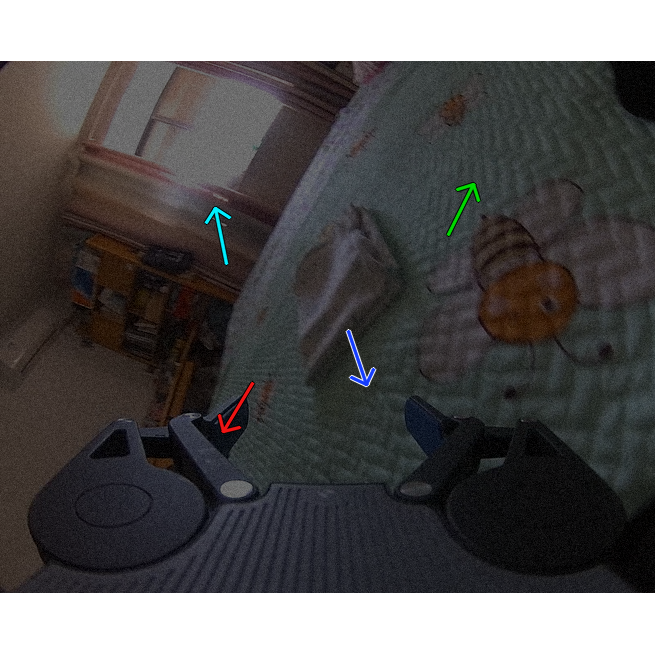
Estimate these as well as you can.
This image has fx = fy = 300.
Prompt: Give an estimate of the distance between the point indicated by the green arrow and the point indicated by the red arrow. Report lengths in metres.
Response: 0.268m or so.

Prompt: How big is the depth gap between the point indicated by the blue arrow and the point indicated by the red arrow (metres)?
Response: 0.174m, approximately.

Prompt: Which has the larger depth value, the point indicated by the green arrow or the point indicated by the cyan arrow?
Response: My answer is the point indicated by the cyan arrow.

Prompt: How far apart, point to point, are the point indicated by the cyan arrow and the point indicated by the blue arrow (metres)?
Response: Somewhere around 2.420m.

